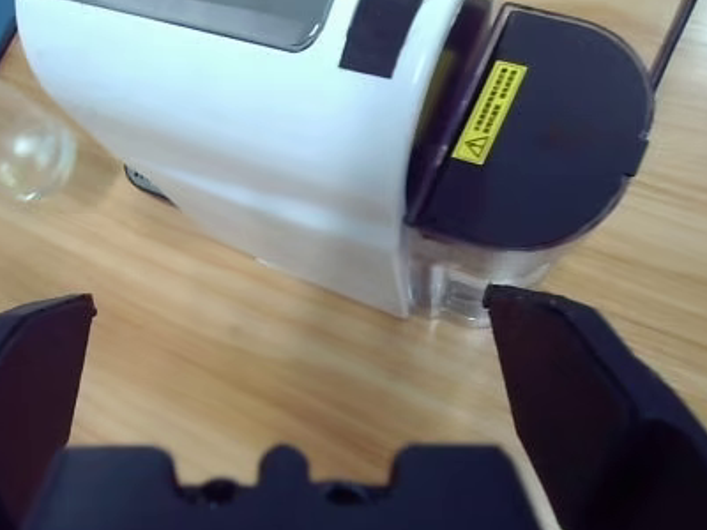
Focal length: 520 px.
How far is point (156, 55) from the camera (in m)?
0.209
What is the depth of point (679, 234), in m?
0.335
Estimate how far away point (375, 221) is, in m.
0.221
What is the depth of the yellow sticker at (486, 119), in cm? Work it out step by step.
True size: about 4.6 cm
Endpoints: (467, 162), (511, 64)
Size in the image = sqrt((511 - 467)^2 + (162 - 64)^2) = 107 px
Distance = focal length * true size / size in the image = 520 * 4.6 / 107 = 22.4 cm
